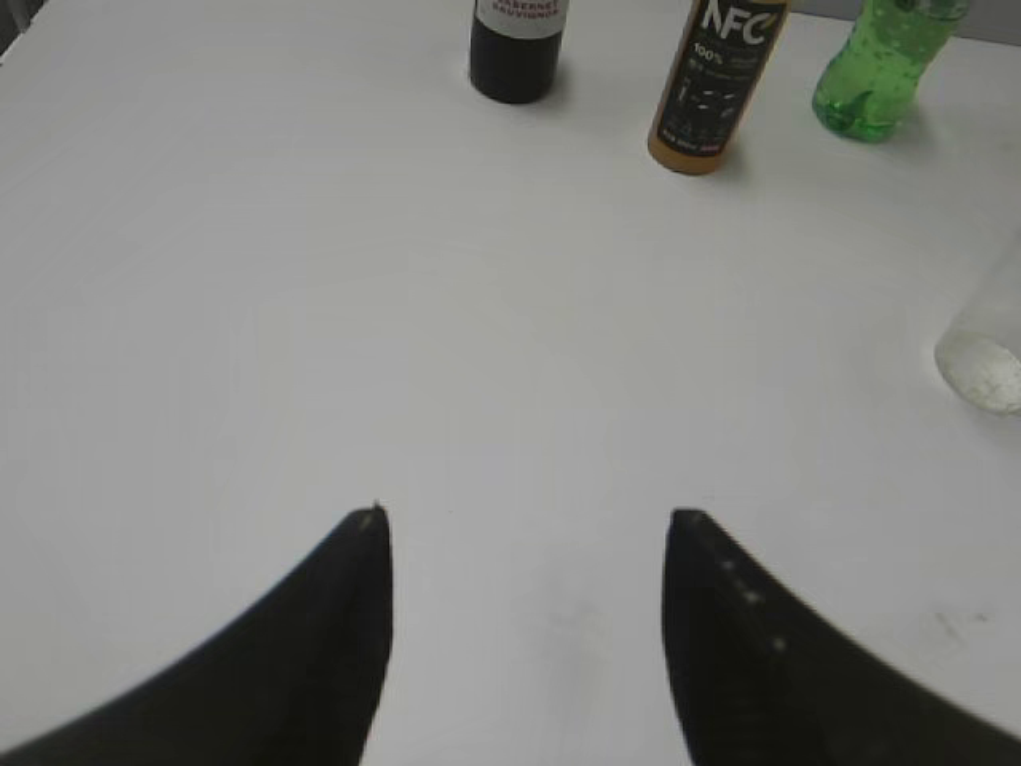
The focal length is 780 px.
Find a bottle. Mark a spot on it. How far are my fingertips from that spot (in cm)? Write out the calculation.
Where the fingertips would meet: pixel (530, 571), depth ≈ 12.0 cm
Bottle: pixel (728, 40), depth ≈ 44.0 cm
Ahead = object depth - fingertip depth = 44.0 - 12.0 = 32.0 cm
Right of the fingertips ≈ 11.6 cm
Down from the fingertips ≈ -21.1 cm
Straight-line distance = √(ahead² + right² + down²) = √(32.0² + 11.6² + (-21.1)²) = 40.0 cm
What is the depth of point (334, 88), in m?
0.541
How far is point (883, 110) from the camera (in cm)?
53.5
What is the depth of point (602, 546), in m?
0.355
